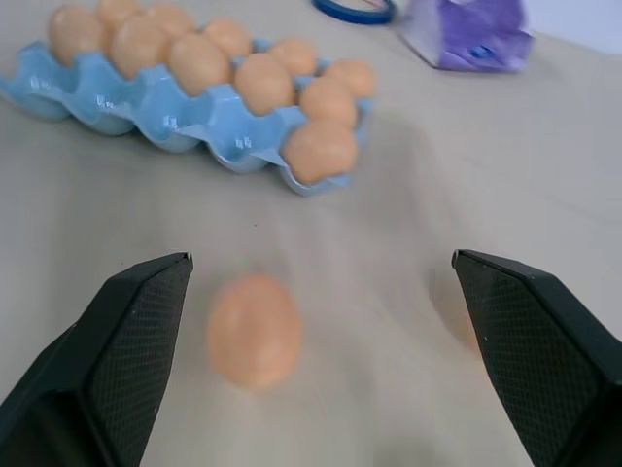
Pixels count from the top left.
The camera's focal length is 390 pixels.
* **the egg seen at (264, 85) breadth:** 0.035 m
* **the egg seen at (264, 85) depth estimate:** 0.248 m
